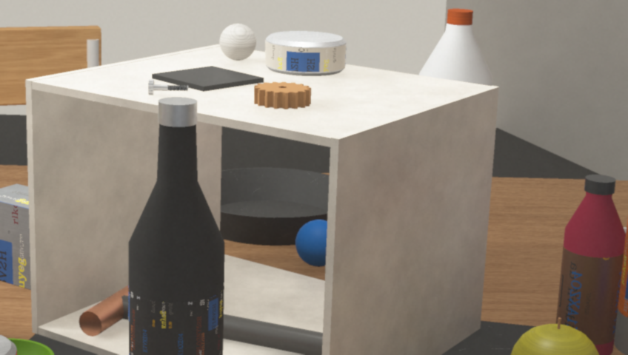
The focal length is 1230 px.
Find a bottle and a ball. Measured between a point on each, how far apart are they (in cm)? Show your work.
Bottle: pixel (176, 251), depth ≈ 93.6 cm
Ball: pixel (238, 42), depth ≈ 131.3 cm
Difference in the image plane ≈ 20.2 cm
Depth difference = 131.3 − 93.6 = 37.7 cm
Distance = √(difference in the image plane² + depth difference²) = √(20.2² + 37.7²) = 42.8 cm
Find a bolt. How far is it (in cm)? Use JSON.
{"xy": [164, 87], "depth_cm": 113.9}
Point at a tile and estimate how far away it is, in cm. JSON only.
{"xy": [207, 78], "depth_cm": 120.3}
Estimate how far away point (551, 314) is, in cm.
136.0
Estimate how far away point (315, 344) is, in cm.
119.0
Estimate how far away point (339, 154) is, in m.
1.004
